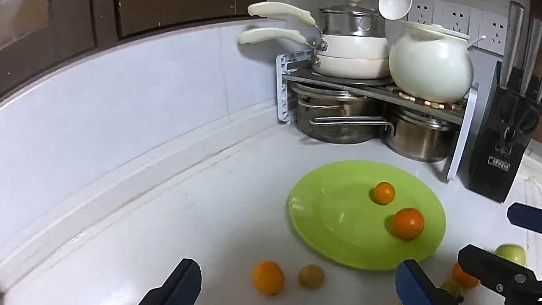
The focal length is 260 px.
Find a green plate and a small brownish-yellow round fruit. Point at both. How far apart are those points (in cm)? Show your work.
Green plate: at (333, 211), depth ≈ 35.7 cm
Small brownish-yellow round fruit: at (311, 276), depth ≈ 25.7 cm
Difference across the image ≈ 6.8 cm
Depth difference = 35.7 − 25.7 = 10.0 cm
Distance = √(difference across the image² + depth difference²) = √(6.8² + 10.0²) = 12.1 cm
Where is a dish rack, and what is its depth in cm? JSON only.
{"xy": [295, 67], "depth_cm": 53.1}
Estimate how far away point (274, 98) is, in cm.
58.3
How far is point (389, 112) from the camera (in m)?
0.48
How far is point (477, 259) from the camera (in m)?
0.12
